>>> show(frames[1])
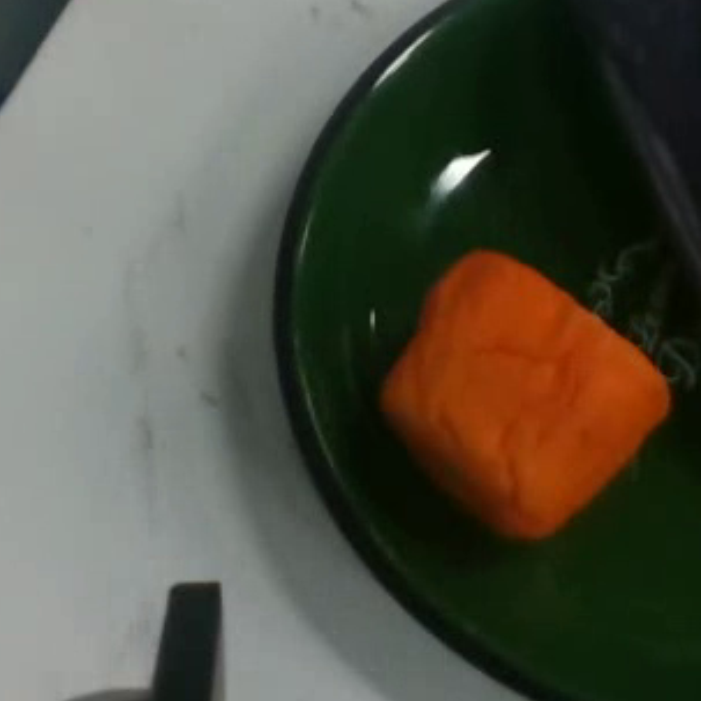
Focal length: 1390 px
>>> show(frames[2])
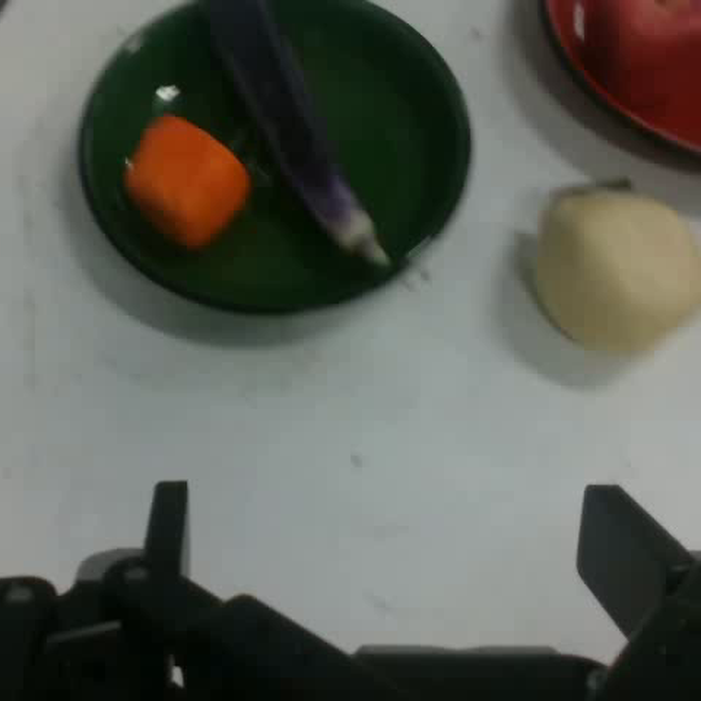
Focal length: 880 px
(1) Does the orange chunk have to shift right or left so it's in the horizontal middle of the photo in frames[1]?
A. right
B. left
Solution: B. left
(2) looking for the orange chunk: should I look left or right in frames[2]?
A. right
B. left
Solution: B. left
